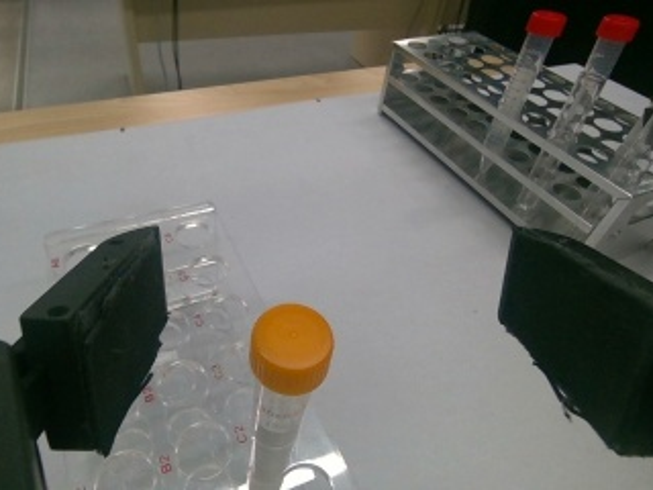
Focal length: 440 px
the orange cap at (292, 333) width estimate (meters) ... 0.019
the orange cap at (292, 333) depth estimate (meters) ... 0.111
